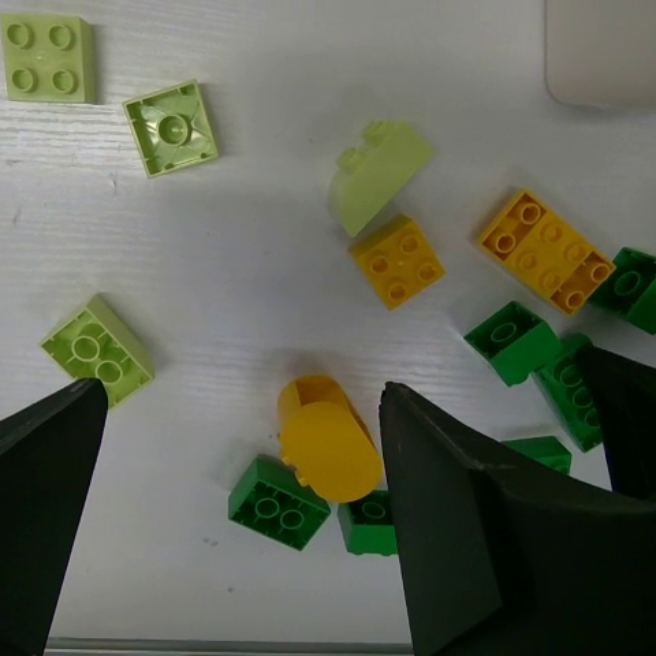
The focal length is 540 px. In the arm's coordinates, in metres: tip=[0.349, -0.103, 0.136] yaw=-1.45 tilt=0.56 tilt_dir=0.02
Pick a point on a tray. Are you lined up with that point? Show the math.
Tray: pixel (618, 56)
Spot straight below the gripper: (229, 287)
Offset right in the image ≈ 0.132 m
Offset up in the image ≈ 0.096 m
Image right, in the arm's axes = (cos(yaw), sin(yaw)) = (cos(-1.45), sin(-1.45)) = (0.121, -0.993)
Image up, in the arm's axes = (-sin(yaw), cos(yaw)) = (0.993, 0.121)
Move = offset right * image right + offset up * image up = 0.132 * (0.121, -0.993) + 0.096 * (0.993, 0.121) = (0.111, -0.119) m
Goal = tip + move = (0.349, -0.103) + (0.111, -0.119) = (0.460, -0.222) m
Distance to move = sqrt(0.111^2 + (-0.119)^2) = 0.163 m
Lined up (within 0.02 m)? 0.163 >= 0.02, so no
